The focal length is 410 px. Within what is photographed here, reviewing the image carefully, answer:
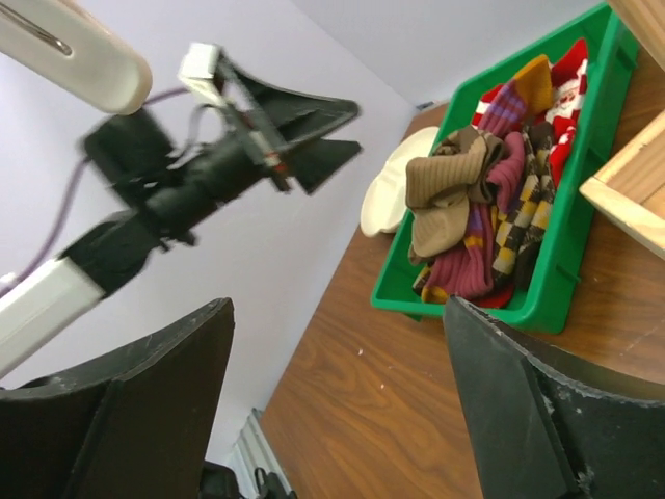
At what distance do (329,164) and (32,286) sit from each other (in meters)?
0.30

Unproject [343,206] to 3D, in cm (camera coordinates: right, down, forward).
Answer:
(0.5, -10.3, 85.6)

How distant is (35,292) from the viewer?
1.178 ft

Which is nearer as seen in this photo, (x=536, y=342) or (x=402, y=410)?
(x=536, y=342)

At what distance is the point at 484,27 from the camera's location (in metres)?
0.62

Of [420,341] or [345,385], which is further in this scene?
[345,385]

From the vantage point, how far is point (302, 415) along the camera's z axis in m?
0.66

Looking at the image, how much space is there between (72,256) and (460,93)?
1.773ft

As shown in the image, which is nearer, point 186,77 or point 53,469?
point 53,469

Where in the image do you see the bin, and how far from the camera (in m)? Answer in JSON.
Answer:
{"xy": [468, 208], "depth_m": 0.410}

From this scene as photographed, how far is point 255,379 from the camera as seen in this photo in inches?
31.63

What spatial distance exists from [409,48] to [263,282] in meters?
0.52

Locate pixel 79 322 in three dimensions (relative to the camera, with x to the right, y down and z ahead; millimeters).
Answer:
(-435, 111, 674)

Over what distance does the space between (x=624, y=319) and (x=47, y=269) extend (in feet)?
1.60

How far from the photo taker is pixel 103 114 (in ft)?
2.20

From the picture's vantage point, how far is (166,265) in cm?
72.5

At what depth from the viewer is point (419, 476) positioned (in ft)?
1.35

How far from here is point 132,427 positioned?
78mm
